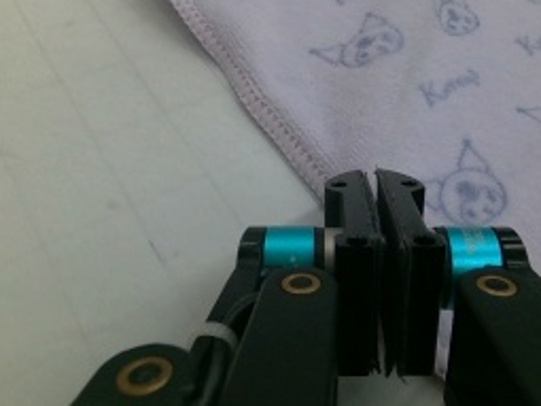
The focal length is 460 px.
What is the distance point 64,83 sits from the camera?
5.34 inches

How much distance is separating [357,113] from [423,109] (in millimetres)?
24

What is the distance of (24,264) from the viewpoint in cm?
10.6

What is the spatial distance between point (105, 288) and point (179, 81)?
0.066 metres

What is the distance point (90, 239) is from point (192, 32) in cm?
7.5

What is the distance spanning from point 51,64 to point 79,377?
3.54 inches

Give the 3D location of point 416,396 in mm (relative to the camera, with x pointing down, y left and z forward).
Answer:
(40, -31, 94)

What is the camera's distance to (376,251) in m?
0.075

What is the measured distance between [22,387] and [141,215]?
0.041 metres

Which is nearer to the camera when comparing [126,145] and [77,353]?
[77,353]

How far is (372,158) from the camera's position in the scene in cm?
11.6

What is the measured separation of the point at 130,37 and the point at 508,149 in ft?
0.398

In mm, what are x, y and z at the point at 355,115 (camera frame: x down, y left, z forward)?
(-24, -24, 126)

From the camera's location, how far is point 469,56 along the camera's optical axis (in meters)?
0.158

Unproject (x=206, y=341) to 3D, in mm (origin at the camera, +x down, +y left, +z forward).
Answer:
(19, 8, 64)

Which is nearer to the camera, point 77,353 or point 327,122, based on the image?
point 77,353

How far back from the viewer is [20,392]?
92mm

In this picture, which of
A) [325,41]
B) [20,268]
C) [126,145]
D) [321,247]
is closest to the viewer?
[321,247]

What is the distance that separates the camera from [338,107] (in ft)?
0.421

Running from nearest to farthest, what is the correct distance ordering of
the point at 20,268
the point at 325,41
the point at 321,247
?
the point at 321,247 < the point at 20,268 < the point at 325,41

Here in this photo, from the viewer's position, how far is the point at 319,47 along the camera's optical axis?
14.9 centimetres

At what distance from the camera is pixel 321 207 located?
4.67 inches

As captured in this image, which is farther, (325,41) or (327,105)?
(325,41)
